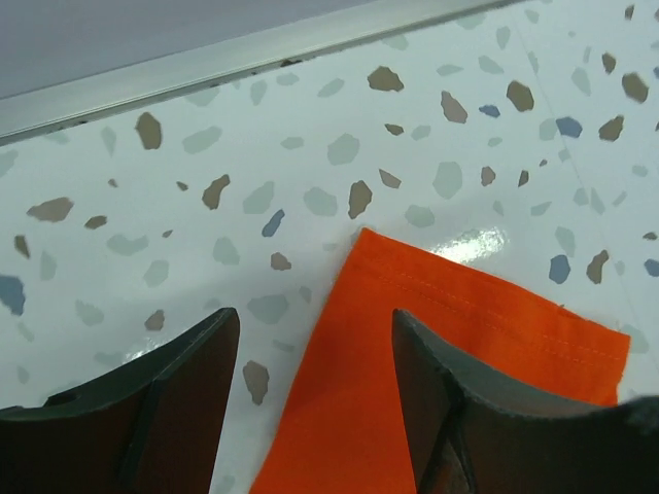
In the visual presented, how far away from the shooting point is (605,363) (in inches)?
7.94

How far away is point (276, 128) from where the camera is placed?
21.1 centimetres

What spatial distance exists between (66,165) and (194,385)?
16.2 centimetres

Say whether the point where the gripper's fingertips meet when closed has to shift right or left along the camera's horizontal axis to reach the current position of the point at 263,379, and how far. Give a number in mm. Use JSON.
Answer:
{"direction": "left", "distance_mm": 27}

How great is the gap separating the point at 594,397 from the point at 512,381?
158mm

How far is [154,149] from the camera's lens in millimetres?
205

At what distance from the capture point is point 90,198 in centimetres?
19.9

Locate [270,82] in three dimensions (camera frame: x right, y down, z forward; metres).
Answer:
(-0.035, -0.090, 0.214)

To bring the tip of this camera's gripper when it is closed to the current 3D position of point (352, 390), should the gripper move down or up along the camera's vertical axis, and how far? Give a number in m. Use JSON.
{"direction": "down", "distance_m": 0.044}

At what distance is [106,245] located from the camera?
197 millimetres

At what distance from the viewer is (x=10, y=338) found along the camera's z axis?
188 mm

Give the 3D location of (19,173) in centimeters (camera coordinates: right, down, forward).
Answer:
(-15.9, -3.8, 19.8)

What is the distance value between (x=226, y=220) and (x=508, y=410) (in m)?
0.169

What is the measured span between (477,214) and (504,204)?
0.054 feet

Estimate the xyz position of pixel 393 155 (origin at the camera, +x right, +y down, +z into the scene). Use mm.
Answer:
(31, -50, 214)

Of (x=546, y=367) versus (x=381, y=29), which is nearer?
(x=546, y=367)

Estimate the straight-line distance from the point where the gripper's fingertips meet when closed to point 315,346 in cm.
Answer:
5.5

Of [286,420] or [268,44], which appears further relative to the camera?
[268,44]

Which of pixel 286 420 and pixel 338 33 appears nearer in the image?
pixel 286 420

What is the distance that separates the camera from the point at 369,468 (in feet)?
0.632

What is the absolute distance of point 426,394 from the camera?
9.7cm

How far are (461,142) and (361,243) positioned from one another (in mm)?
79

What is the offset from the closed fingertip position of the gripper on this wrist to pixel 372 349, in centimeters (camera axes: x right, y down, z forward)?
(2.6, 2.5, 5.1)

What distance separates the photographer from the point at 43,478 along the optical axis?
5.3 centimetres

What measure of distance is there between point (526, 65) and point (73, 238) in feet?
0.856
